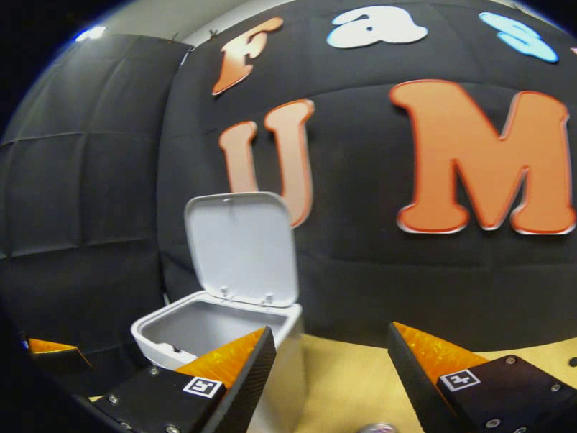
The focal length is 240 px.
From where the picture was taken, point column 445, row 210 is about 38 cm away.
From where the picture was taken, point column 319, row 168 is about 51 cm away.
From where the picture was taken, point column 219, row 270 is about 45 cm away.
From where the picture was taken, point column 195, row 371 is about 8 cm away.
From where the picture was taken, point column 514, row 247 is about 30 cm away.
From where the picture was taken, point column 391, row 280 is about 47 cm away.
